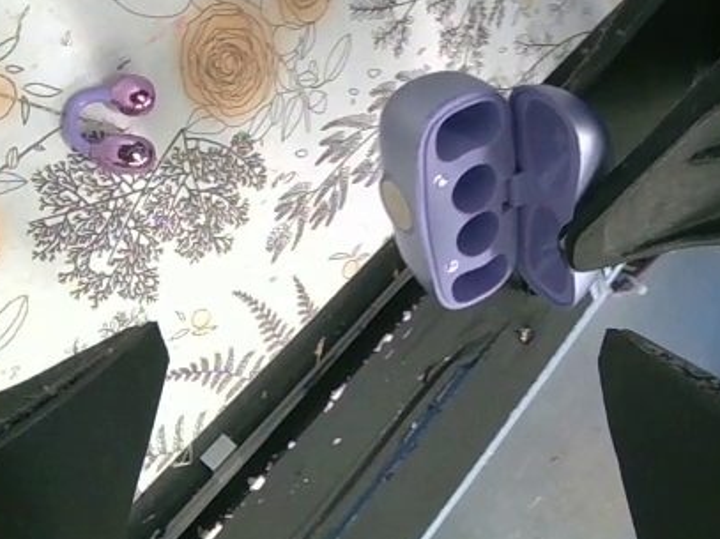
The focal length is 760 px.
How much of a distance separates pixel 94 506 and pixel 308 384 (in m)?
0.214

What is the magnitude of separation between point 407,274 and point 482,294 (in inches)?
6.10

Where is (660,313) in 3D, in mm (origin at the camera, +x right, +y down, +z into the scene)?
(228, 33, 566)

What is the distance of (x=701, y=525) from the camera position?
3.92 inches

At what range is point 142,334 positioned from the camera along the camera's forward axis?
0.464 ft

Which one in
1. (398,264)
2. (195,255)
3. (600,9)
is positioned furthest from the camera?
(600,9)

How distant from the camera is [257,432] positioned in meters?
0.314

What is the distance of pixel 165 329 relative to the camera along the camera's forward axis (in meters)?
0.266

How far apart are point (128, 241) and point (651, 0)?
0.558 feet

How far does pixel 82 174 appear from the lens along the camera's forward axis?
23.2 centimetres

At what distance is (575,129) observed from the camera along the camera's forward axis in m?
0.163

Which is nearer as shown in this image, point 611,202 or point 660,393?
point 660,393

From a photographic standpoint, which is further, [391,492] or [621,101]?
[391,492]

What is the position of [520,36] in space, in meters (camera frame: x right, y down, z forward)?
(0.079, -0.115, 0.367)

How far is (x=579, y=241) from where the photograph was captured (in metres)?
0.171

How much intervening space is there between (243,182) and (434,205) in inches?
4.41

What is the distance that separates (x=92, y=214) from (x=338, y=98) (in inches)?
4.20

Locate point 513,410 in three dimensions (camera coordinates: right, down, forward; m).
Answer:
(0.090, 0.082, 0.440)

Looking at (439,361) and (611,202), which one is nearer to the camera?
(611,202)

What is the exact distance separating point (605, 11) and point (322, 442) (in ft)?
0.920

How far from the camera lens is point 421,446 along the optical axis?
385mm

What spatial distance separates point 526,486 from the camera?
476 mm

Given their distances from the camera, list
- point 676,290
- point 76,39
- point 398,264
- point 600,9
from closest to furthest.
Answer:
point 76,39
point 398,264
point 600,9
point 676,290
